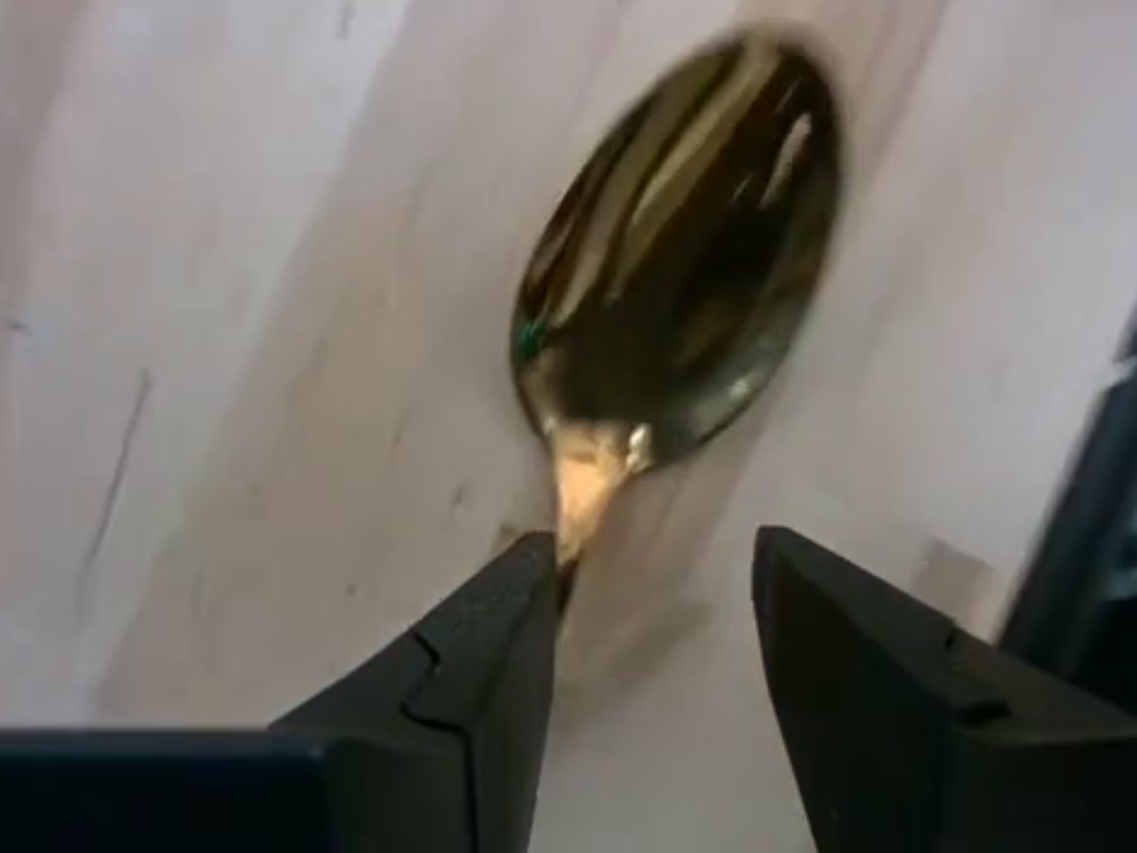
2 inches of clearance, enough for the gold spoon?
Yes.
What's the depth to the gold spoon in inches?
About 4.5 inches.
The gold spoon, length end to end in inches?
About 2.8 inches.
